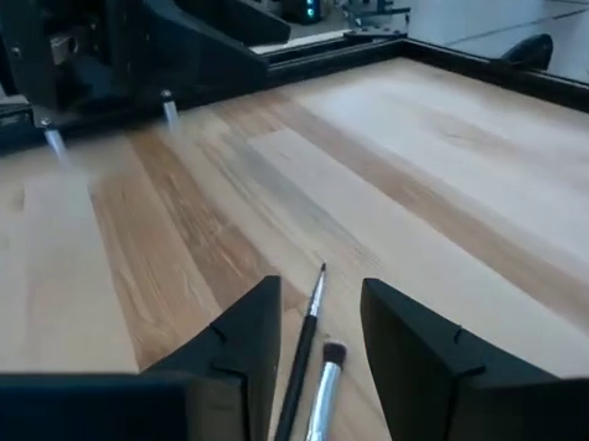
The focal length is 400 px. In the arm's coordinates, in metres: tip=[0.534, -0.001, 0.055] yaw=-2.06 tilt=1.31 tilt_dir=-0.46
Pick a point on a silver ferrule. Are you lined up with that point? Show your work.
Silver ferrule: at (331, 371)
Going straight down, the gripper lands at: (328, 417)
Offset right in the image ≈ 0.003 m
Offset up in the image ≈ 0.018 m
Image right, in the arm's axes = (cos(yaw), sin(yaw)) = (cos(-2.06), sin(-2.06)) = (-0.470, -0.883)
Image up, in the arm's axes = (-sin(yaw), cos(yaw)) = (0.883, -0.470)
Move = offset right × image right + offset up × image up = 0.003 × (-0.470, -0.883) + 0.018 × (0.883, -0.470) = (0.014, -0.011) m
Goal = tip + move = (0.534, -0.001) + (0.014, -0.011) = (0.548, -0.012) m
Distance to move = √(0.014² + (-0.011)²) = 0.018 m
Lined up (within 0.02 m)? 0.018 < 0.02, so yes
